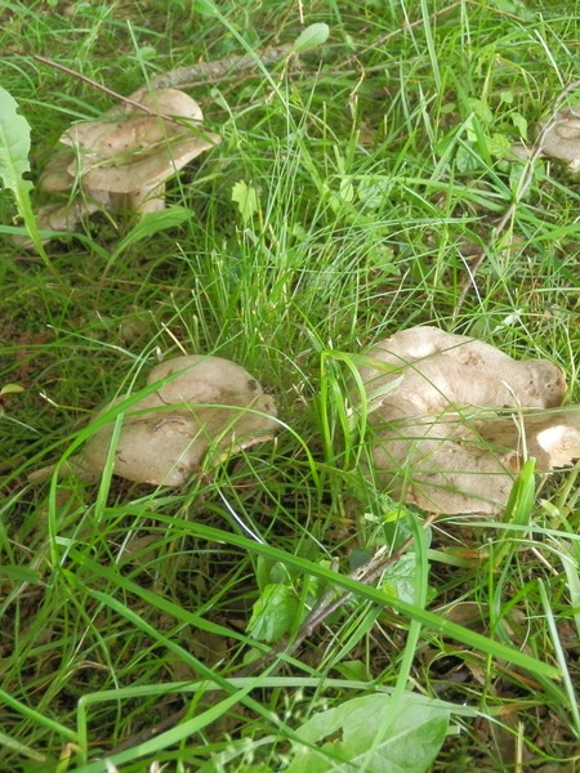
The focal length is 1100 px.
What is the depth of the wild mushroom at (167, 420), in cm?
70.0
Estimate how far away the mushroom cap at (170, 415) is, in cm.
70.0
